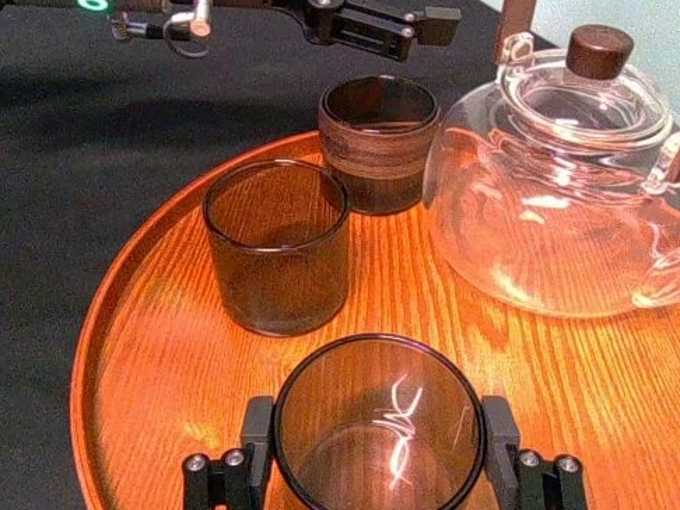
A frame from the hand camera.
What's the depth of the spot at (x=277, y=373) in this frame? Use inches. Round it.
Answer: About 10 inches.
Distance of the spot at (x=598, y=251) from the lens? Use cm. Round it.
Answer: About 24 centimeters.
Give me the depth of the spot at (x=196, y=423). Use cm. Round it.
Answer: About 24 centimeters.
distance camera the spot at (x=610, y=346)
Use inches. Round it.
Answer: About 10 inches.
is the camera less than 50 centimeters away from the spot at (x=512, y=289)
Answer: Yes.
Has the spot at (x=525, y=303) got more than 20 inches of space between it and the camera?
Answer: No.
